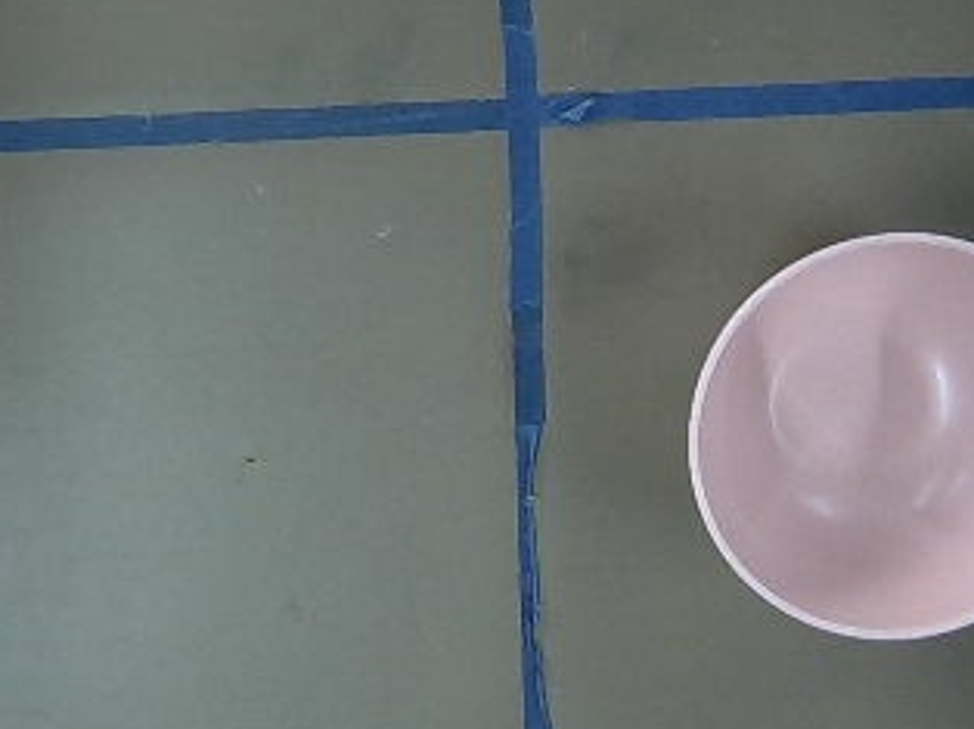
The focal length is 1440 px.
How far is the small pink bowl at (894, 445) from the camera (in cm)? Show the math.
Actual size ≈ 11.6 cm
Edges: (898, 234), (898, 637)
Size in pixels = 637 - 234 = 403 px
Depth = focal length · actual size / size in pixels = 1440 · 11.6 / 403 = 41.4 cm
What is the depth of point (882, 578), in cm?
43.7
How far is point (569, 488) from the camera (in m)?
0.466
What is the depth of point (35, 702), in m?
0.478
